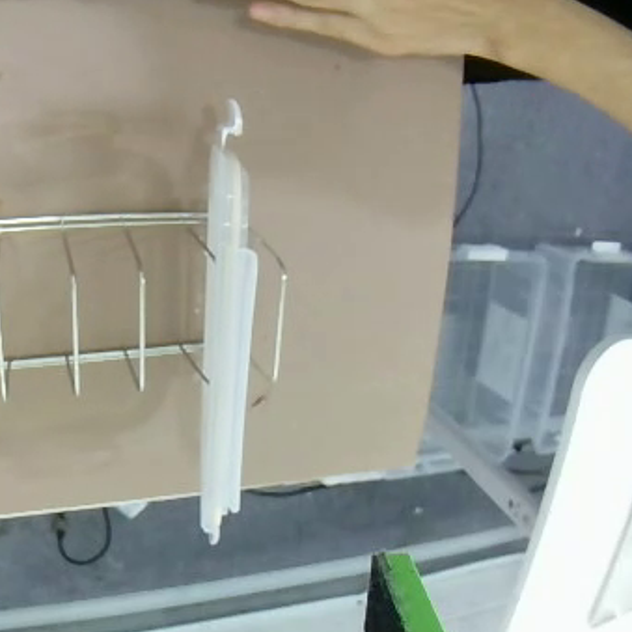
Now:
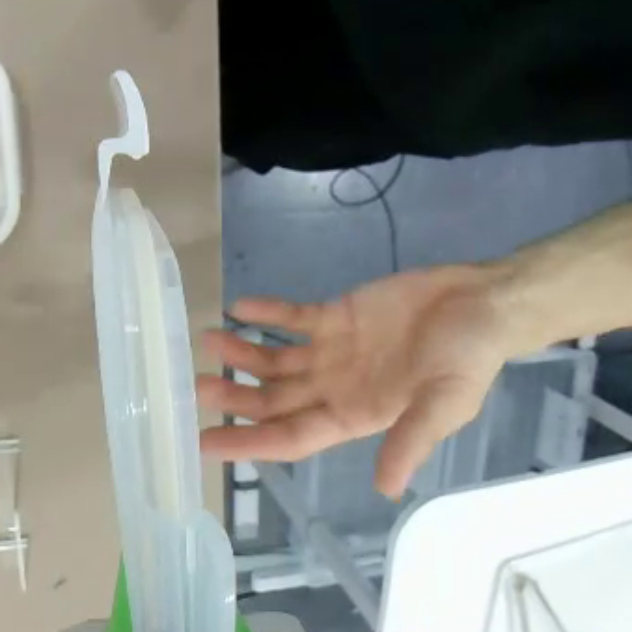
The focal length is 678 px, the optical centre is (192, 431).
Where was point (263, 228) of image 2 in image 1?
hidden
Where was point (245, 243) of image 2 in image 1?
hidden
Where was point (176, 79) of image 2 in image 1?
out of view
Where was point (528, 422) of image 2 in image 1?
[595, 325]
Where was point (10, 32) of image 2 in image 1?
out of view
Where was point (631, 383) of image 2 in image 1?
out of view
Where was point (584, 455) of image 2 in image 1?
out of view
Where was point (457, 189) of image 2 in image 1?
[542, 82]
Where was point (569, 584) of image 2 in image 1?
out of view
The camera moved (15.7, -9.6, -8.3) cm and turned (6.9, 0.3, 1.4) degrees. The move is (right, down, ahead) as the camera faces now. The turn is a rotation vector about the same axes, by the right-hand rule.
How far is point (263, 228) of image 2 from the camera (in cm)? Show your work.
Match in image 1: hidden, so can't triangulate
Estimated depth ≈ 139.2 cm
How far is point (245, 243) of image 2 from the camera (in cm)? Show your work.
Match in image 1: hidden, so can't triangulate
Estimated depth ≈ 139.2 cm
